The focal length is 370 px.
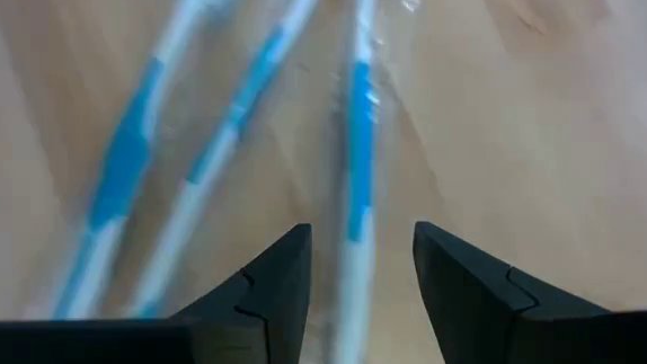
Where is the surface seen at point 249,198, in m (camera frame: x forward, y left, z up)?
(0.124, 0.025, -0.006)

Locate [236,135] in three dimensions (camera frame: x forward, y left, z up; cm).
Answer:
(12.4, 2.9, 1.5)

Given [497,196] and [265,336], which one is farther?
[497,196]

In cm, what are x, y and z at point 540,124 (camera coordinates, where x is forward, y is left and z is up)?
(12.6, -7.6, 2.0)

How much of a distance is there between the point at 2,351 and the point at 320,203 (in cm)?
9.4

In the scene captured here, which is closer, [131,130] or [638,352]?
[638,352]

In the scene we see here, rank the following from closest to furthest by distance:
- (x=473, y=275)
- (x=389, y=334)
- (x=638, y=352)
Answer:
(x=638, y=352)
(x=473, y=275)
(x=389, y=334)

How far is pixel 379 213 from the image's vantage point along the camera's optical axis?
0.124 meters

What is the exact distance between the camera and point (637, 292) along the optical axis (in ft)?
0.401

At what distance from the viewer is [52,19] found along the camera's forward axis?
129 millimetres

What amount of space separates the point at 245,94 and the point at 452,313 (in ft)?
0.299

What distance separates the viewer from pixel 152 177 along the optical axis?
0.125 metres

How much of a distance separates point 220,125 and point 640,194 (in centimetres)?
14.8

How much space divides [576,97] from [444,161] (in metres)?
0.054

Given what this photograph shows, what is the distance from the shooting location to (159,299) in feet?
0.394

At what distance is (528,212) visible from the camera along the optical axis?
12.4 cm

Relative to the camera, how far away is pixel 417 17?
12.9 cm

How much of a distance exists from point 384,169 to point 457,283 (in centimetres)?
5.4

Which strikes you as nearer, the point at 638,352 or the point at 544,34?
the point at 638,352

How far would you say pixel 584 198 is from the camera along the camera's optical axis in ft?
0.407

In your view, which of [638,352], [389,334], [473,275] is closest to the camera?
[638,352]

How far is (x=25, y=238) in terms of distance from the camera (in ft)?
0.407

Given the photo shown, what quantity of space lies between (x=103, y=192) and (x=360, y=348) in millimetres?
99
